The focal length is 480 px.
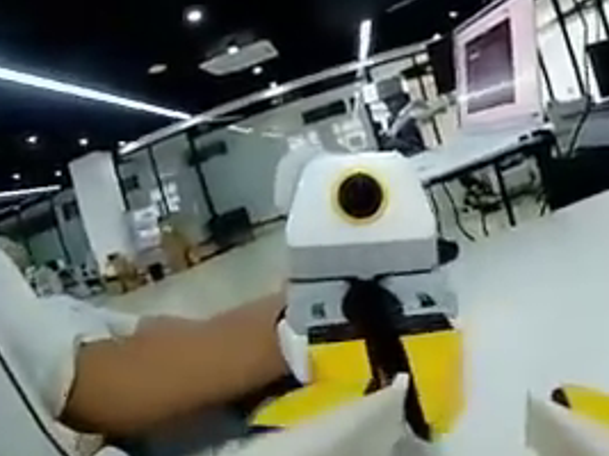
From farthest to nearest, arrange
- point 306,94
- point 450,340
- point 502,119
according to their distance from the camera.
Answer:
point 306,94
point 502,119
point 450,340

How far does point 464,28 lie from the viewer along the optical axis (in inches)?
34.73

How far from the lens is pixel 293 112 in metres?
5.081

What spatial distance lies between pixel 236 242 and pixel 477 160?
494.3cm

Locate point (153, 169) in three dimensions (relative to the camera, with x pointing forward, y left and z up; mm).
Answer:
(5533, 1828, 626)

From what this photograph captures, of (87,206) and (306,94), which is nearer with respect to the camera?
(306,94)

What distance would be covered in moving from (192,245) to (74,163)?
6.471ft

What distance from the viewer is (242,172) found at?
5.359m

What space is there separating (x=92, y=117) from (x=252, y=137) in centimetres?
219.7

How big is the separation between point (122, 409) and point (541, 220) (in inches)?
23.57

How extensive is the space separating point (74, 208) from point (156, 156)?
1.507 m

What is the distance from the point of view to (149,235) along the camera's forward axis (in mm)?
5713

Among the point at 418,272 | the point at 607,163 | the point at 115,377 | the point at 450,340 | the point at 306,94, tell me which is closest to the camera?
the point at 450,340

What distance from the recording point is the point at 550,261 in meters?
0.472

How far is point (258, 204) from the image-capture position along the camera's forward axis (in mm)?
5395

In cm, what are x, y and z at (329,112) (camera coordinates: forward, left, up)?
(502.3, -24.6, 121.4)

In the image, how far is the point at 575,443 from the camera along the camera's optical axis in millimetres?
64

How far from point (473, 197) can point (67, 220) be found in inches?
200.92

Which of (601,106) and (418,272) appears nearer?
(418,272)

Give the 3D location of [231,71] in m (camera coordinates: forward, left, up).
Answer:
(5.057, 0.865, 1.651)

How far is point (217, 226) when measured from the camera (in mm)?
5506

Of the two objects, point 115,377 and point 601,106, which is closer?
point 115,377

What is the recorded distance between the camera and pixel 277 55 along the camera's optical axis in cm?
493.2
